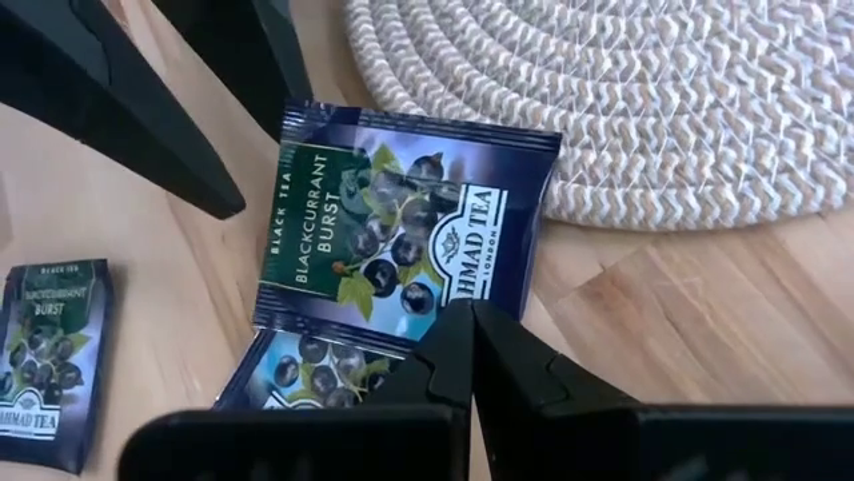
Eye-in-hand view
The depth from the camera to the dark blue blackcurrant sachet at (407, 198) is 0.115 metres.
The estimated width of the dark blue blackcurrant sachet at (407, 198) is 0.074 metres.
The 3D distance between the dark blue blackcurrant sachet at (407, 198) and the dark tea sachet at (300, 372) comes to 0.058 metres.
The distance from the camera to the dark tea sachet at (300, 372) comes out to 0.123 metres.
